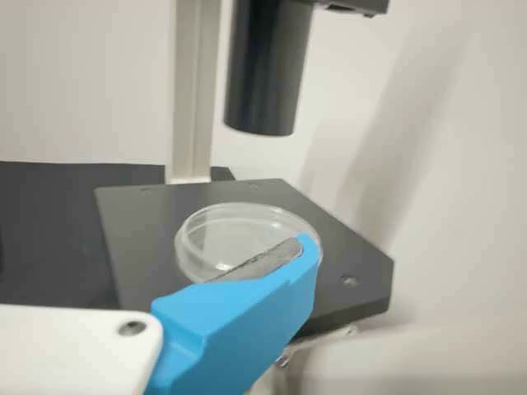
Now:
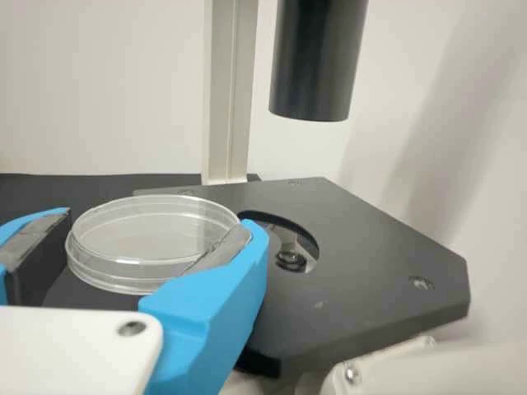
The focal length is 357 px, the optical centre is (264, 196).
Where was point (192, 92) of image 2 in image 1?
[160, 83]
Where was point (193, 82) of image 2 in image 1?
[162, 73]
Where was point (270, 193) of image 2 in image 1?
[229, 193]
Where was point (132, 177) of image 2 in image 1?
[97, 167]
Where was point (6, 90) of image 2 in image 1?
out of view
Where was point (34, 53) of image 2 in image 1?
out of view
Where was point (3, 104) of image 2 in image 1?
out of view
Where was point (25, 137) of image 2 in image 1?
out of view
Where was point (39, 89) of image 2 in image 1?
out of view
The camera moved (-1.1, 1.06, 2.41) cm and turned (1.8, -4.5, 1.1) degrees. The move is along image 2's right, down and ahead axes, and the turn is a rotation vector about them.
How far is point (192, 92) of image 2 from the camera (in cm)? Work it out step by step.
Match in image 1: (160, 83)
Lens distortion: small
Without the rotation = (160, 83) rotated by (-1.8, 4.5, -1.1) degrees = (189, 99)
Parallax in y = 99 − 92 = 7 px, too small to triangulate
Depth ≈ 82.3 cm
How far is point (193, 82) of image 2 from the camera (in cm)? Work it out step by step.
Match in image 1: (162, 73)
Lens distortion: small
Without the rotation = (162, 73) rotated by (-1.8, 4.5, -1.1) degrees = (190, 89)
Parallax in y = 89 − 82 = 7 px, too small to triangulate
Depth ≈ 81.4 cm
